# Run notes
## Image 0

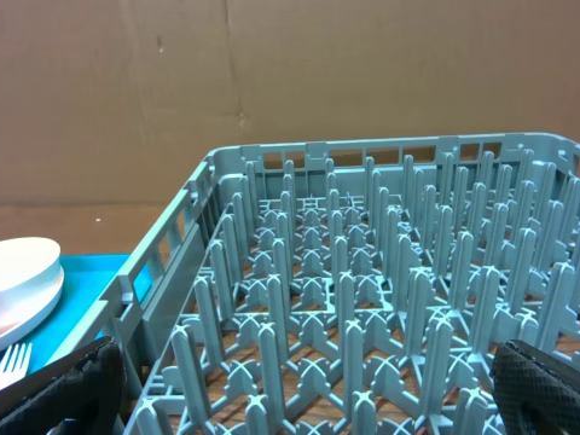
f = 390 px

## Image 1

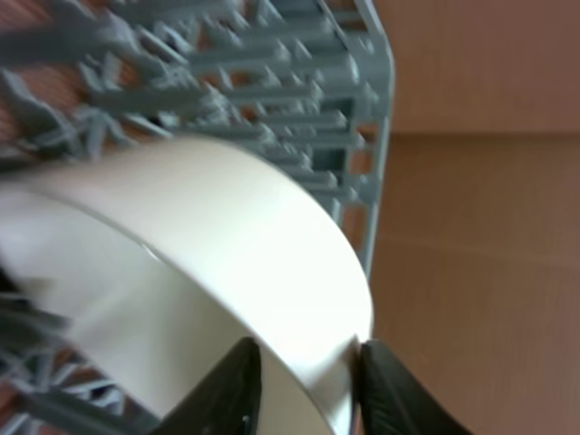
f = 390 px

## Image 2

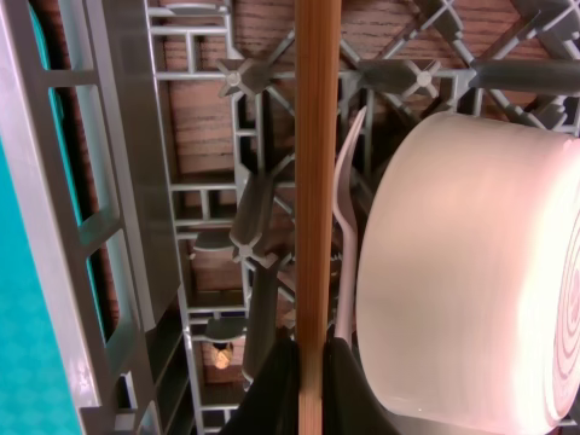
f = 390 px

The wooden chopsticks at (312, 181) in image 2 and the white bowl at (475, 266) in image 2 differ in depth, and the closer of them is the wooden chopsticks.
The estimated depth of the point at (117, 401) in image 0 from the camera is 4 inches.
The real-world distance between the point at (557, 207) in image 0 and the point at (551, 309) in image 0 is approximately 9 inches.
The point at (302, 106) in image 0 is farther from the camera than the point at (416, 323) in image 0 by 11 inches.
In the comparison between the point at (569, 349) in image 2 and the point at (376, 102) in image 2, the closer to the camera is the point at (569, 349) in image 2.
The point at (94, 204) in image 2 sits 9 inches from the camera.
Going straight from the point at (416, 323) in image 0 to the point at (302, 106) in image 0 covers 15 inches.
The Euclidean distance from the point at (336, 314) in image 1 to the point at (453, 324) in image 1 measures 22 inches.
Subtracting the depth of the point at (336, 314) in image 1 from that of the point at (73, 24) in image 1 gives 2 inches.
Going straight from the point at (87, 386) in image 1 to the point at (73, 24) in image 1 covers 7 inches.
